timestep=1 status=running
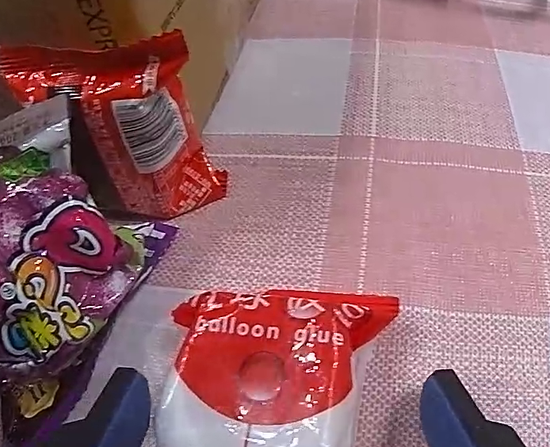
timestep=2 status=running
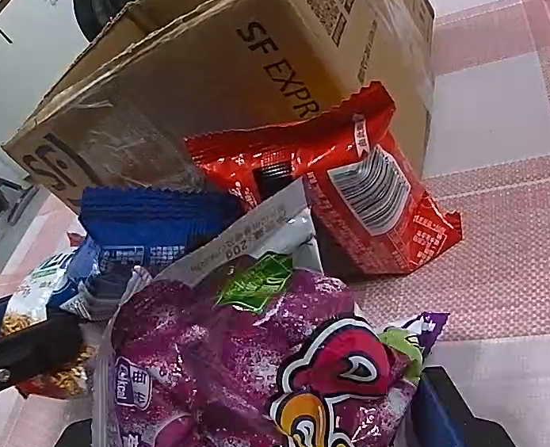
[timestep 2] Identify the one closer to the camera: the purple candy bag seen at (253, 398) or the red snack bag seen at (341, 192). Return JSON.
{"result": "purple candy bag"}

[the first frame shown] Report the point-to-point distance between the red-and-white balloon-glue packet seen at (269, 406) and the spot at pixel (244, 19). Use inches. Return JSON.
{"result_in": 8.5}

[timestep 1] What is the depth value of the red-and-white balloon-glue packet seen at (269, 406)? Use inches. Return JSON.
{"result_in": 4.4}

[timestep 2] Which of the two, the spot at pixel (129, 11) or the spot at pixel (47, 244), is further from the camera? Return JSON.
{"result": "spot at pixel (47, 244)"}

